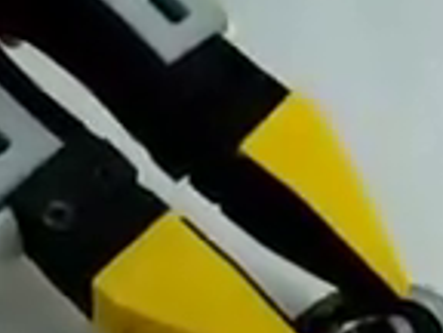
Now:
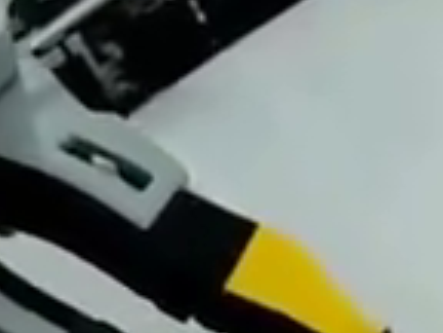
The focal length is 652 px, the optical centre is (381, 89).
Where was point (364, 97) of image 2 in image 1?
out of view
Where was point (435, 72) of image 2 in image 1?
out of view
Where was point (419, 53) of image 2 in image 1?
out of view
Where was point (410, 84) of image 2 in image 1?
out of view
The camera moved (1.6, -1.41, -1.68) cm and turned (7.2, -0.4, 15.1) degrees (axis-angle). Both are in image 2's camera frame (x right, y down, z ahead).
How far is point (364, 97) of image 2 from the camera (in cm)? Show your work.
Match in image 1: out of view, so can't triangulate
Estimated depth ≈ 35.9 cm
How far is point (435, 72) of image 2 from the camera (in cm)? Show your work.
Match in image 1: out of view, so can't triangulate
Estimated depth ≈ 34.8 cm
